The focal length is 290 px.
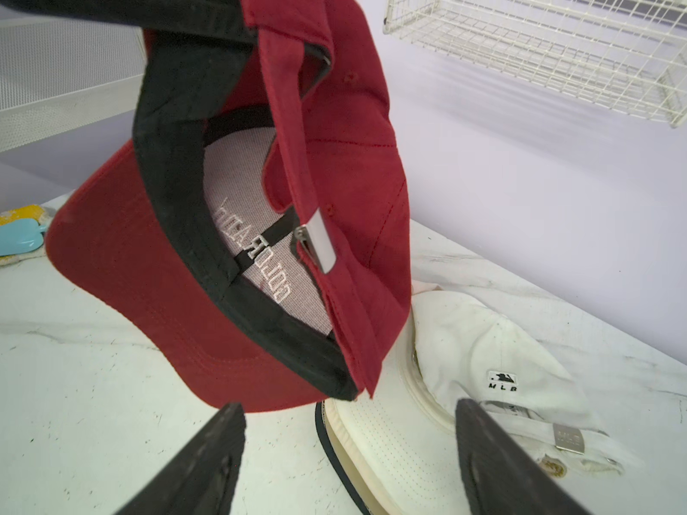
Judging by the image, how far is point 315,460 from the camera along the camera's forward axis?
0.328 m

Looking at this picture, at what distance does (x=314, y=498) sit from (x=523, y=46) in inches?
21.58

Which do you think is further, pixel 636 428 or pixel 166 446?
pixel 636 428

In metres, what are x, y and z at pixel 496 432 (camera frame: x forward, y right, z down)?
(0.076, 0.040, 0.043)

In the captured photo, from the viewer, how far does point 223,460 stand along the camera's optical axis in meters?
0.083

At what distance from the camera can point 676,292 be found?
1.391 feet

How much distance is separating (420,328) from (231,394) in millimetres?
195

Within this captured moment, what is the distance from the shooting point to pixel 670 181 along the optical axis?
360mm

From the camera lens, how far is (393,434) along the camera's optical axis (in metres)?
0.303

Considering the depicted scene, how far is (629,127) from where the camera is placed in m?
0.352

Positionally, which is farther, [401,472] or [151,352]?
[151,352]

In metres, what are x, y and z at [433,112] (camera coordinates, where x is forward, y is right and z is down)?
(0.473, 0.149, -0.226)

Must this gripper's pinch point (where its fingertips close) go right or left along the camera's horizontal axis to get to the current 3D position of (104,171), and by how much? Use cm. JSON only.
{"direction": "left", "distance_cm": 10.6}

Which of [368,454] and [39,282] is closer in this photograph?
[368,454]

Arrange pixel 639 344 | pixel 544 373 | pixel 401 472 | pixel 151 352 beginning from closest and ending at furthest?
pixel 401 472, pixel 544 373, pixel 151 352, pixel 639 344

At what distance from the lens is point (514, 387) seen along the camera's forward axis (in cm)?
30.7

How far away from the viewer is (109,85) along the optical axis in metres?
0.403

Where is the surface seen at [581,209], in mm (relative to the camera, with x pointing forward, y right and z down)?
(432, 361, -68)

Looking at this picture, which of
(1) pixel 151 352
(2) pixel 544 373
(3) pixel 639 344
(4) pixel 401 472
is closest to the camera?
(4) pixel 401 472

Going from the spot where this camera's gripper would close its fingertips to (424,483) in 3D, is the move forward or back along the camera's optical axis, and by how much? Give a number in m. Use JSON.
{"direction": "forward", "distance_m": 0.180}

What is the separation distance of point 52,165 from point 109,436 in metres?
0.464

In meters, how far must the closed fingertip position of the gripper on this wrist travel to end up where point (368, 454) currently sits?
0.251

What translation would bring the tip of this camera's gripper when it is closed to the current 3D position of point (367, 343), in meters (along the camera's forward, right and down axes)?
(0.058, 0.011, -0.006)

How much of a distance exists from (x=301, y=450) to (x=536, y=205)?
478mm

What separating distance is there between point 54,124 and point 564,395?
2.233ft

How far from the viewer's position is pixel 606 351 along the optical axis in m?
0.457

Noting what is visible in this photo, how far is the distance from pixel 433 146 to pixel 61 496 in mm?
627
